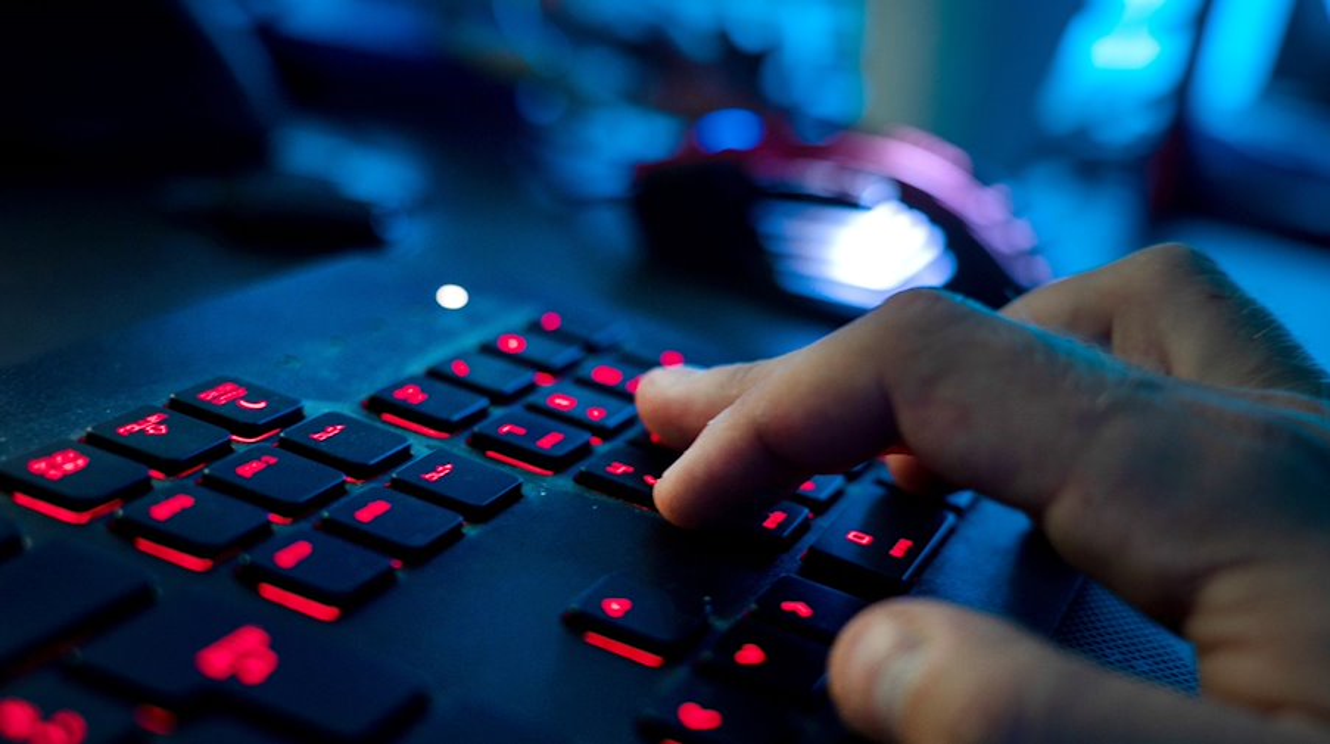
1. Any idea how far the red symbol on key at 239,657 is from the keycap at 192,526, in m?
approximately 0.026 m
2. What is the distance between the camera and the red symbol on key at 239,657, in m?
approximately 0.197 m
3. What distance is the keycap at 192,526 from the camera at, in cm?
approximately 21.7 cm
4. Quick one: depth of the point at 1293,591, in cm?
approximately 20.1 cm
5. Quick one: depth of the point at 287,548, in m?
approximately 0.217 m
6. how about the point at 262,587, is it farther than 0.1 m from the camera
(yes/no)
yes
